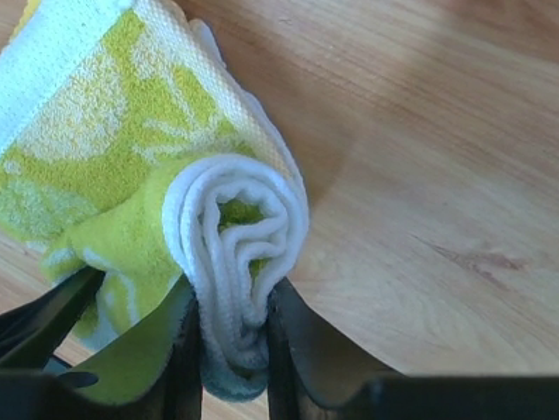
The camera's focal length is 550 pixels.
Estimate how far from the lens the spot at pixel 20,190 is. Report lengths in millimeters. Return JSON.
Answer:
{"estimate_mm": 174}
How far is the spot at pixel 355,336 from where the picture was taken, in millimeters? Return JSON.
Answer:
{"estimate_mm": 193}
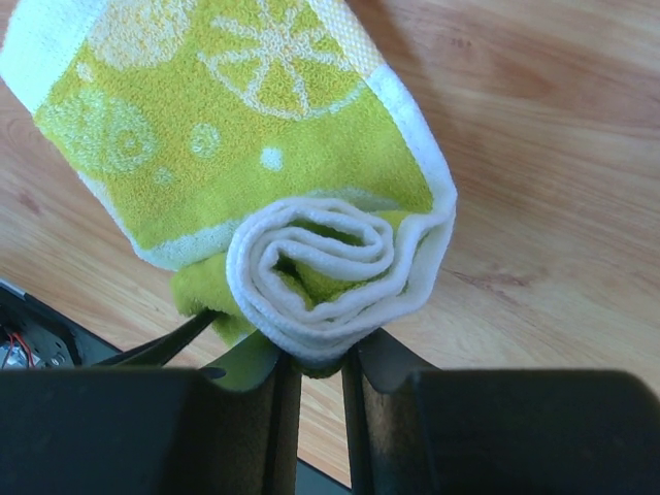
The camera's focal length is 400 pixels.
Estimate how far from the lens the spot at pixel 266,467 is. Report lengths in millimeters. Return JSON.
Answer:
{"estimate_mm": 64}
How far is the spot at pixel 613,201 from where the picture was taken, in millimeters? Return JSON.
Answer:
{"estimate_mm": 102}
